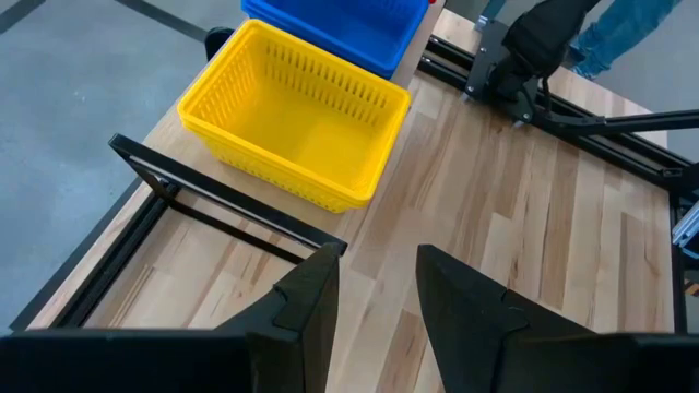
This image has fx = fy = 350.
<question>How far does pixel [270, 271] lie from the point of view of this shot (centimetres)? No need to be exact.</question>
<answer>About 44 centimetres.</answer>
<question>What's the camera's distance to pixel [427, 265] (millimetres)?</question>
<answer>92 millimetres.</answer>
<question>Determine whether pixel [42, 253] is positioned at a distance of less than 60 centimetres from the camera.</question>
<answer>no</answer>
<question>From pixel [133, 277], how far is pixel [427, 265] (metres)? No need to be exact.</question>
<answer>roughly 0.41 metres</answer>
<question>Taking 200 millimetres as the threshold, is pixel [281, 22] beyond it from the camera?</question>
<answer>yes</answer>
